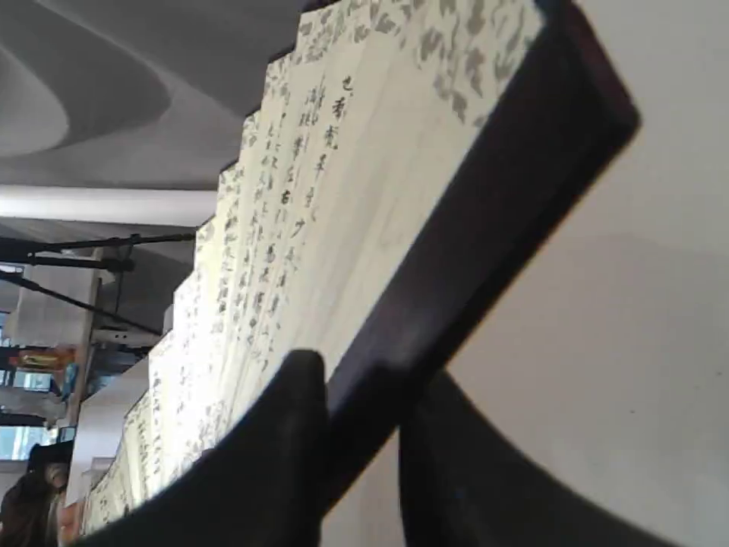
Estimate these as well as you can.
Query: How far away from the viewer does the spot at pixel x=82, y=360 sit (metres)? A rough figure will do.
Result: About 2.9 m.
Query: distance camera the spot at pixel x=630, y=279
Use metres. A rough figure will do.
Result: About 0.3 m.
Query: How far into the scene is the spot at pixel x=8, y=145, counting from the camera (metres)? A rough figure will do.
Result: About 2.2 m.
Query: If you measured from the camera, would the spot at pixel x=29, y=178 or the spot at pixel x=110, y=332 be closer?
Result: The spot at pixel x=29, y=178.
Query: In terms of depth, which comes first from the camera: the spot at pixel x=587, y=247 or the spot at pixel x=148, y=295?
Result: The spot at pixel x=587, y=247.
